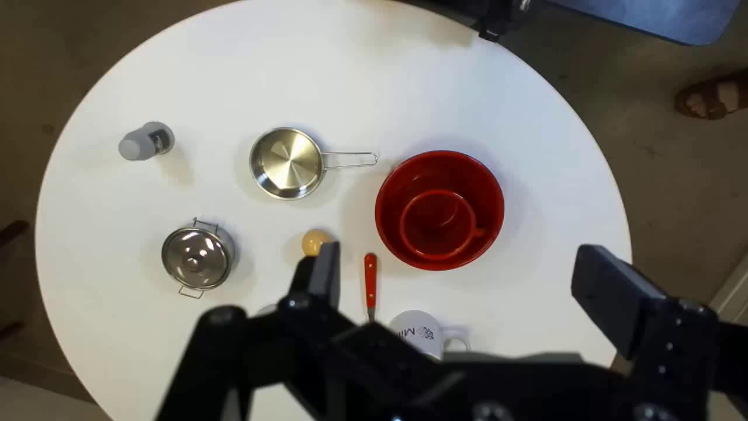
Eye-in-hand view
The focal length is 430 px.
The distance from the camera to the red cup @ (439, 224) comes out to 23.2 inches.
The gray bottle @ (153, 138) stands 2.8 inches high.
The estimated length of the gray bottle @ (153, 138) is 2.9 inches.
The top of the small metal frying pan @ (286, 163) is 0.6 inches above the table.
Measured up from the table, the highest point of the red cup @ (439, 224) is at 3.0 inches.
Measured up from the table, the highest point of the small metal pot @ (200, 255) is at 1.5 inches.
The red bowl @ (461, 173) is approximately 6.3 inches in width.
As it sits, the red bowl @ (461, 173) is 2.2 inches tall.
